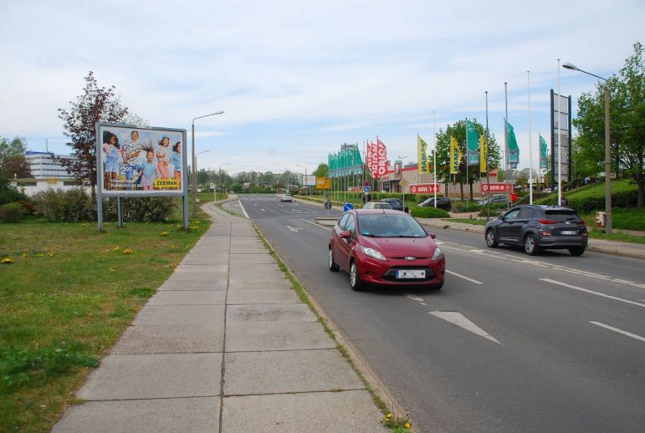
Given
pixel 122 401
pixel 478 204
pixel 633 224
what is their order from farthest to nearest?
1. pixel 478 204
2. pixel 633 224
3. pixel 122 401

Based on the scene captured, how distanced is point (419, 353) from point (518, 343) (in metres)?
1.37

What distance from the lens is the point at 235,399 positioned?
4369mm

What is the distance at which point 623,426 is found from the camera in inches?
162

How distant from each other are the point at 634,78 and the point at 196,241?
23.4m

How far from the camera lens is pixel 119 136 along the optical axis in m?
22.9

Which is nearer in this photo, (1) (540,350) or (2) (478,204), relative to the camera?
(1) (540,350)

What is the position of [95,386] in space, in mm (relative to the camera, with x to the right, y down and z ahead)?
(-1975, 1483, 4618)

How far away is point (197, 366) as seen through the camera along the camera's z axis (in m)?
5.25

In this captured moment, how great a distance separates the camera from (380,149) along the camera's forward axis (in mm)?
53448

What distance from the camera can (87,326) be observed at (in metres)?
6.56

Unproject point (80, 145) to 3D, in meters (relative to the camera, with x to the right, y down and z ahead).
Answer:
(-13.89, -4.11, 30.48)

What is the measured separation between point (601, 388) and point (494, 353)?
4.31 feet

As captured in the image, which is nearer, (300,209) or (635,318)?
(635,318)

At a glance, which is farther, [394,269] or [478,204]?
[478,204]

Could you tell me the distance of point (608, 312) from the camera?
8.31 meters

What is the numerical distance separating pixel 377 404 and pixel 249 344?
2179 millimetres

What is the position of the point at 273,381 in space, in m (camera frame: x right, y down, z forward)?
(-0.45, 1.50, 4.83)

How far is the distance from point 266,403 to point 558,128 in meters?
26.9

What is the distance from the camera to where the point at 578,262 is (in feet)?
49.3

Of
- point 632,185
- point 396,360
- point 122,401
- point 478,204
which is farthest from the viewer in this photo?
point 478,204

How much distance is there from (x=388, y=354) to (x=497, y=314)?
113 inches

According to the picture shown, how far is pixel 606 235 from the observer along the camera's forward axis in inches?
850
